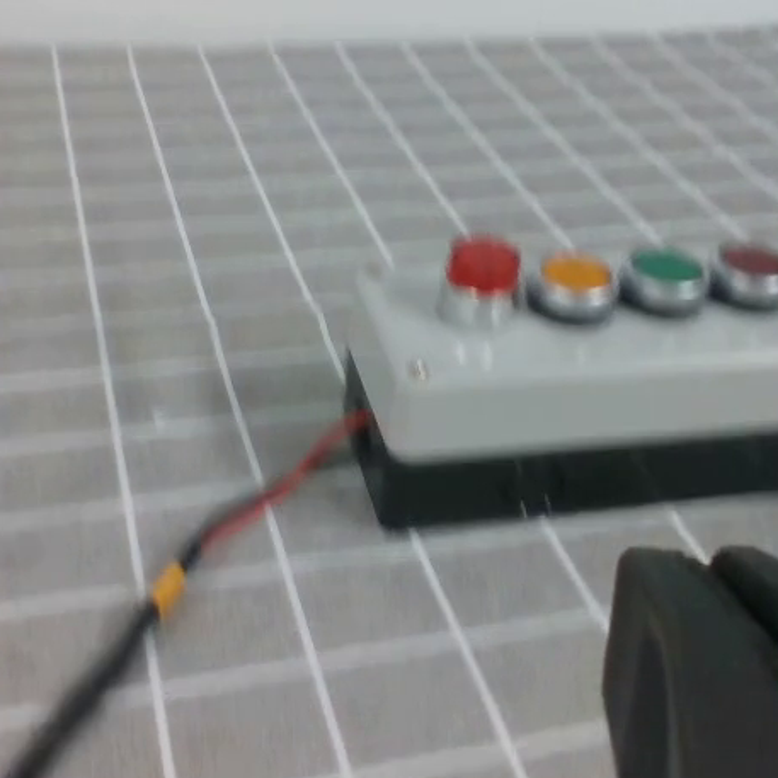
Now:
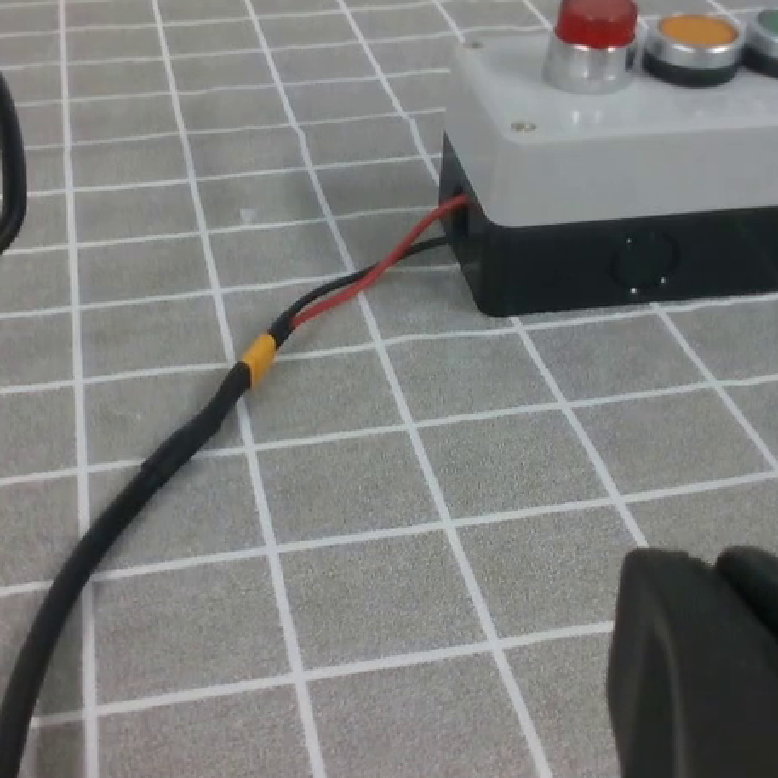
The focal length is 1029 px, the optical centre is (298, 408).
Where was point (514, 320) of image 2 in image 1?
[413, 535]
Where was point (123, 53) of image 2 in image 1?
[40, 223]
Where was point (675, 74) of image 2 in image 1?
[556, 318]
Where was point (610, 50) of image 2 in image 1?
[496, 292]
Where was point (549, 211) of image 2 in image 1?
[443, 445]
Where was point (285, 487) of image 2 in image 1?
[190, 735]
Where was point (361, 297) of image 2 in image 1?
[268, 509]
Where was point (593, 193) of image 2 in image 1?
[483, 429]
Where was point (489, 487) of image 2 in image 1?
[388, 731]
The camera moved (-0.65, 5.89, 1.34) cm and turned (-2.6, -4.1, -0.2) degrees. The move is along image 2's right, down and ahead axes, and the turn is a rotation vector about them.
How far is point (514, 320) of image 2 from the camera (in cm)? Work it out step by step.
Same point in image 1: (413, 535)
Lens distortion: small
With the camera's turn undone = (413, 535) rotated by (2.6, 4.1, 0.2) degrees = (487, 489)
Disparity in y = 489 − 320 = 169 px
Pixels from centre = 489 − 408 = 81 px
Depth = (focal length × move down − pixels from centre × move ahead) ÷ disparity = (1029 × 5.89 − 81 × 1.34) ÷ 169 = (6060.81 − 108.54) ÷ 169 = 5952.27 ÷ 169 = 35.2 cm
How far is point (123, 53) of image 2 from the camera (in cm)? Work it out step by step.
Same point in image 1: (40, 223)
Lens distortion: small
With the camera's turn undone = (40, 223) rotated by (2.6, 4.1, 0.2) degrees = (116, 177)
Disparity in y = 177 − 53 = 124 px
Pixels from centre = 177 − 408 = -231 px
Depth = (focal length × move down − pixels from centre × move ahead) ÷ disparity = (1029 × 5.89 − (-231) × 1.34) ÷ 124 = (6060.81 − (-309.54)) ÷ 124 = 6370.35 ÷ 124 = 51.4 cm
